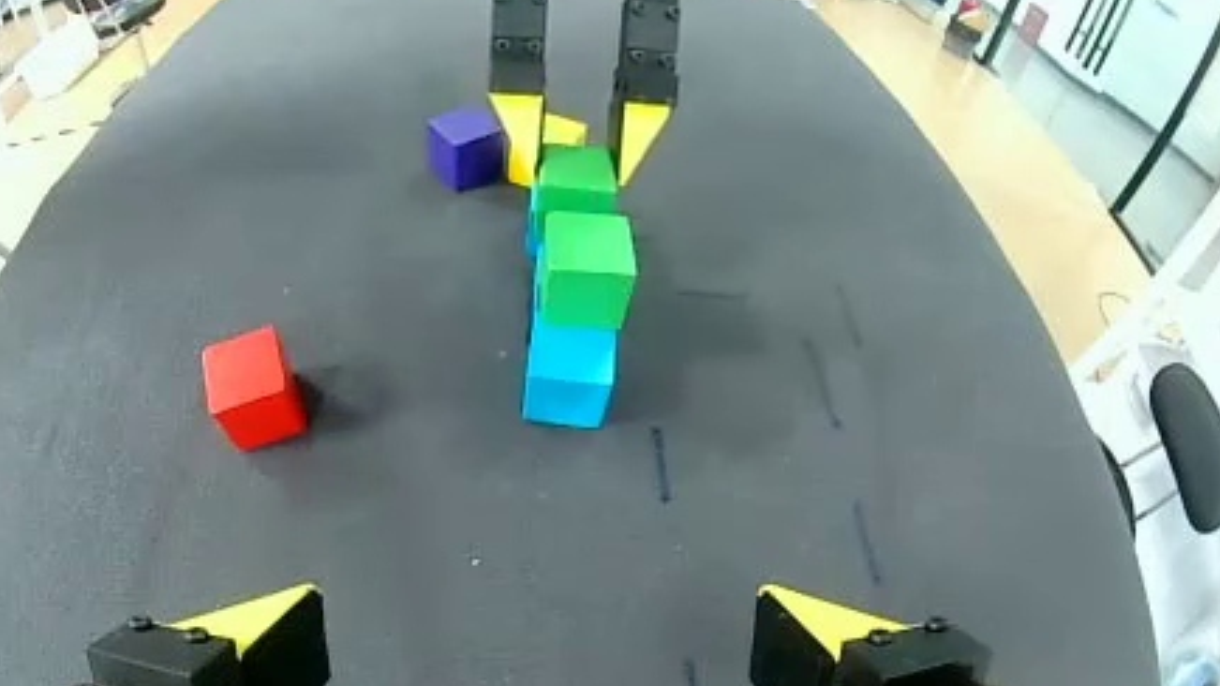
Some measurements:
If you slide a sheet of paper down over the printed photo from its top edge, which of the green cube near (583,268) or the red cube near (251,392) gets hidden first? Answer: The green cube.
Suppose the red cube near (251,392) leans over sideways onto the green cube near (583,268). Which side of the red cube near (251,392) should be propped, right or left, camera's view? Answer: Right.
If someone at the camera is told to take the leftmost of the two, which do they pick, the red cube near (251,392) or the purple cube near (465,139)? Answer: The red cube.
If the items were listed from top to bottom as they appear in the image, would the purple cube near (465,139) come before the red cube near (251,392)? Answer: Yes.
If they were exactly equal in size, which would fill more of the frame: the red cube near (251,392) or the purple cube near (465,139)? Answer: The red cube.
